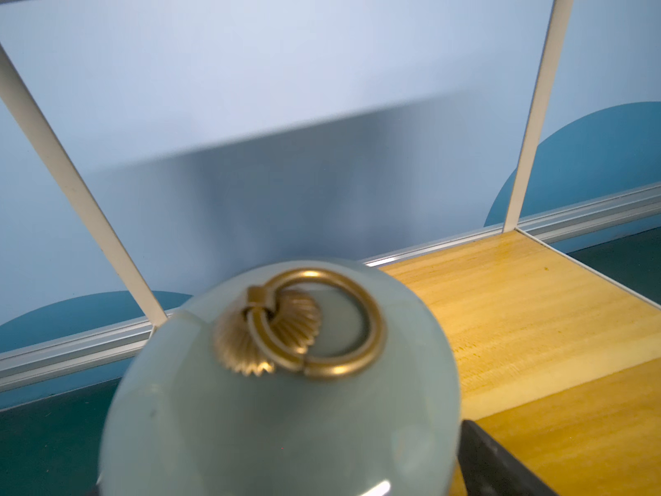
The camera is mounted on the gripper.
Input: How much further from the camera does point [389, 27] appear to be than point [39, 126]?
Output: 15.2 cm
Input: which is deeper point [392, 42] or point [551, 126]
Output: point [551, 126]
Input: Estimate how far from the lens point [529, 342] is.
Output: 15.1 cm
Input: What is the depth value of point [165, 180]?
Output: 28.6 cm
